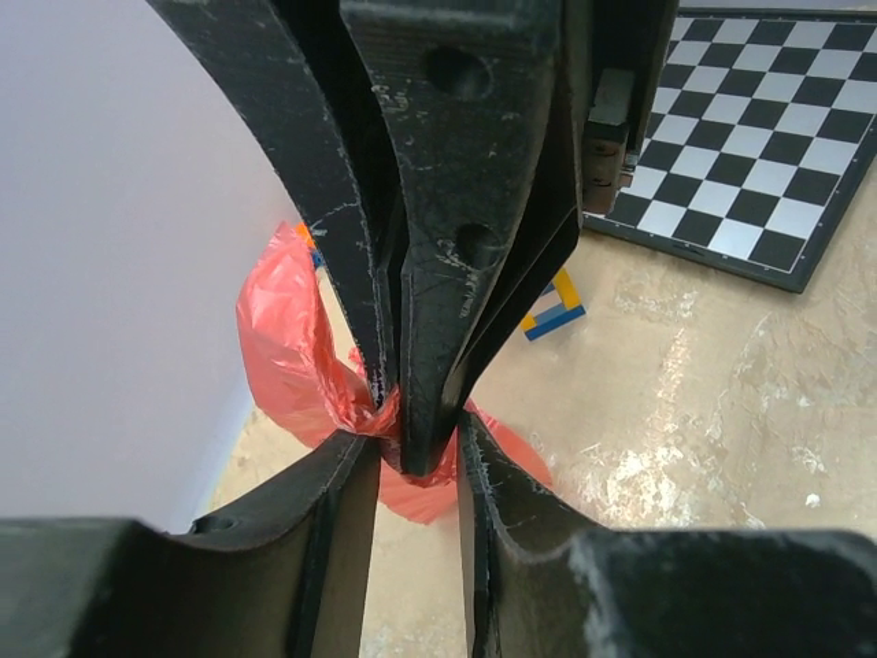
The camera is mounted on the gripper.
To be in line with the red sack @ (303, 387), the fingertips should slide 0.032 metres left.
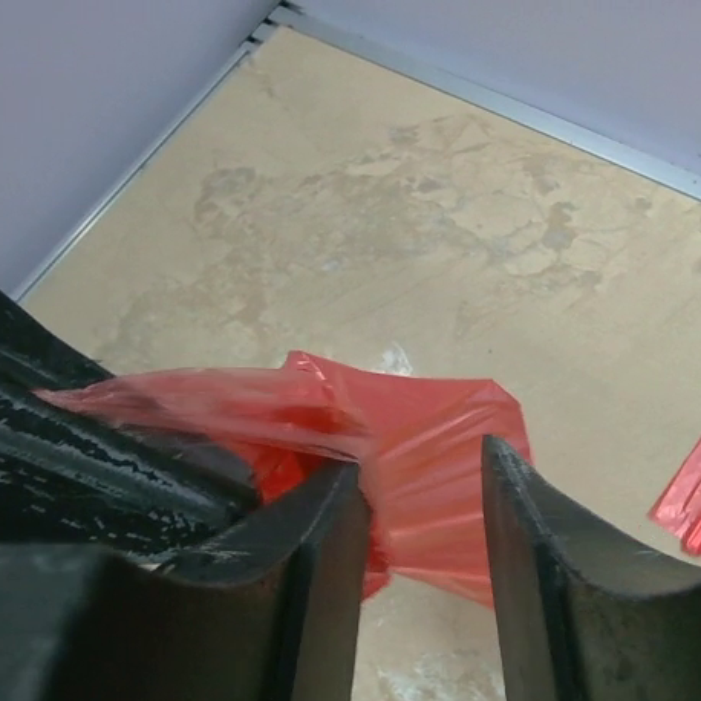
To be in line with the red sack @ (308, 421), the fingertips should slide 0.025 metres left.
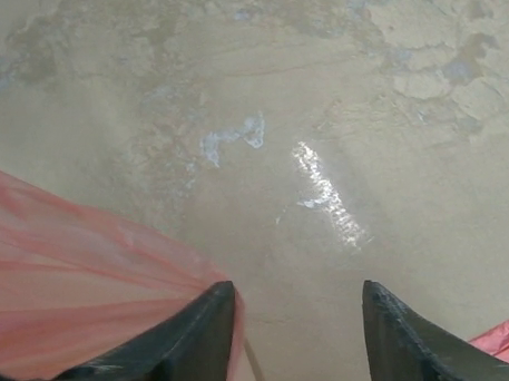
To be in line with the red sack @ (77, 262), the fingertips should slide 0.180 metres left.
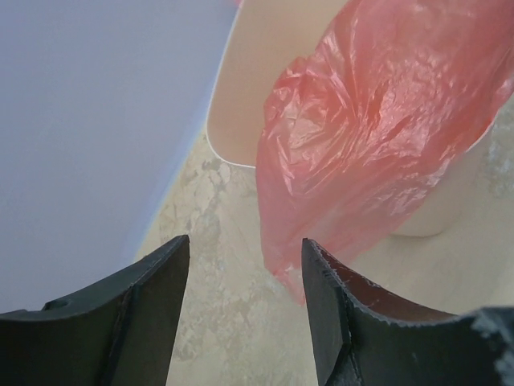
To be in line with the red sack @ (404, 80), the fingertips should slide 0.066 metres right.
